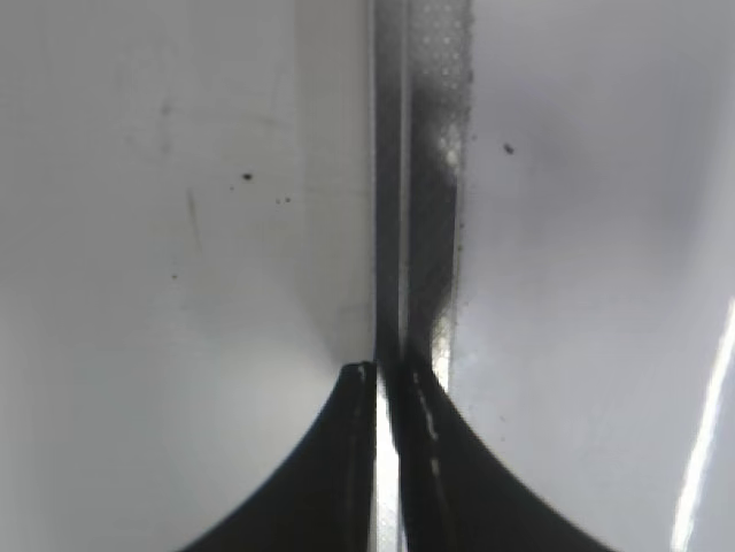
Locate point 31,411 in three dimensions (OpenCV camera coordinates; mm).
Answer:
(-75, 34, 127)

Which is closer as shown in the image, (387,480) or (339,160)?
(339,160)

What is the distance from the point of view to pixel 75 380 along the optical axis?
12.4cm

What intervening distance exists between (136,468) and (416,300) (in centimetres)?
7.9

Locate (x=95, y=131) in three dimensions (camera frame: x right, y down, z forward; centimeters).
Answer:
(-4.9, -2.3, 10.3)

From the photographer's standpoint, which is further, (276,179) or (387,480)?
(387,480)

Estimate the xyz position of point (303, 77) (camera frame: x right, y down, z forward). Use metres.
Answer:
(-0.011, -0.032, 0.100)

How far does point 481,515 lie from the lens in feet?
0.224

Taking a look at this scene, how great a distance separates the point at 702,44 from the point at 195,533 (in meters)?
0.152

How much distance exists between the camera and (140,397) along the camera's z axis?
0.127 meters

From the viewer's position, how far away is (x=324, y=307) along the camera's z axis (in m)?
0.118

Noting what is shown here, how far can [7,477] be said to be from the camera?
0.131 metres

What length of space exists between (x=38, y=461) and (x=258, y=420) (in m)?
0.053

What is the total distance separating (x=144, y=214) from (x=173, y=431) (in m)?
0.053

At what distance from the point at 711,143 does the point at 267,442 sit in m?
0.111

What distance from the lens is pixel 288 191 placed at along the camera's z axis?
0.109 meters

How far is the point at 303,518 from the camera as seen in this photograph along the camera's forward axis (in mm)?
68

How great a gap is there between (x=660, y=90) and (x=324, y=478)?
0.087 m

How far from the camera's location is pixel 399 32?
9.7 cm

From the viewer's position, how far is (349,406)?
0.322 feet

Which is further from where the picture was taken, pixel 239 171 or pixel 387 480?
pixel 387 480
